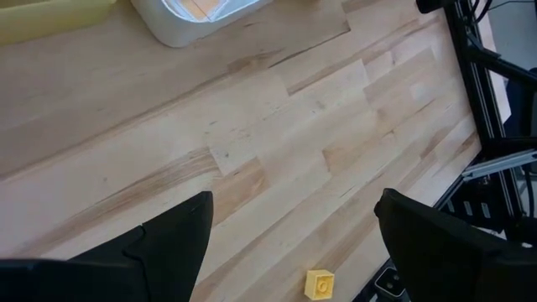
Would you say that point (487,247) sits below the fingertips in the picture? yes
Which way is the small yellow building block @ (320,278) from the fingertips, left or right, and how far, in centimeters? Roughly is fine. right by 5 centimeters
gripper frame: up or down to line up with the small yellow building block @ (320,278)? down
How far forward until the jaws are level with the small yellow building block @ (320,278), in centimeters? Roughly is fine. around 19 centimeters
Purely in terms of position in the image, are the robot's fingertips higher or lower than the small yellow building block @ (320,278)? higher
